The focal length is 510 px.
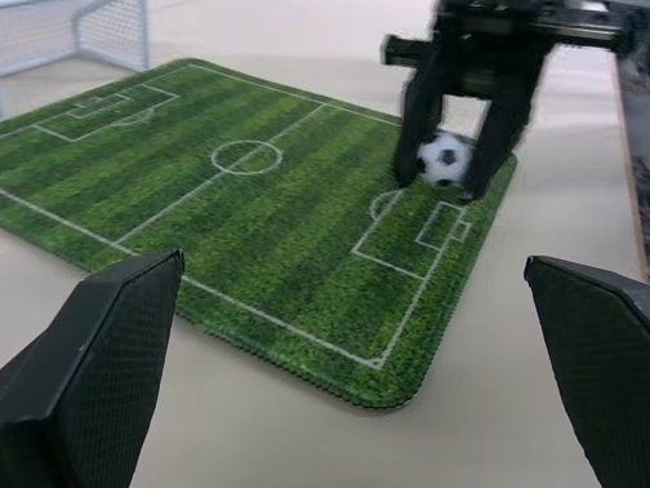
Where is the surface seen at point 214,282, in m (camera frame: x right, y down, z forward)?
(-0.039, 0.013, 0.179)

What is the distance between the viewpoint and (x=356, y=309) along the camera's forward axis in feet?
0.57

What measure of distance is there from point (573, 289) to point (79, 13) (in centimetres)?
36.4

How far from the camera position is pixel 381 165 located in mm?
260

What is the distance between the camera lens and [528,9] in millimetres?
201

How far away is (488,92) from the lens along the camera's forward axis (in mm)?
222

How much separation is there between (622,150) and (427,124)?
0.532 ft

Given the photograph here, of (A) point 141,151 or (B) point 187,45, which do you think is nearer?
(A) point 141,151

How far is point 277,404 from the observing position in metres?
0.14

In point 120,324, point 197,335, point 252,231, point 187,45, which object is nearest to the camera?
point 120,324

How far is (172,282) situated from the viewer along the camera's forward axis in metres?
0.10

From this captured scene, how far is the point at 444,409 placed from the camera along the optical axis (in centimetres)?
14.5

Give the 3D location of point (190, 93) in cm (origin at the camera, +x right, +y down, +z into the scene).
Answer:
(-8.4, -9.4, 31.5)

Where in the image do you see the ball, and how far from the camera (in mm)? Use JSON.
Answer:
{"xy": [444, 160], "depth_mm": 220}

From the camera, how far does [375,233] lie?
0.21 metres

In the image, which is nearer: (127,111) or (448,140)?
(448,140)

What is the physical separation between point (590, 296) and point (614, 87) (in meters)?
0.40

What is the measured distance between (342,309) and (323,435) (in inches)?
1.88
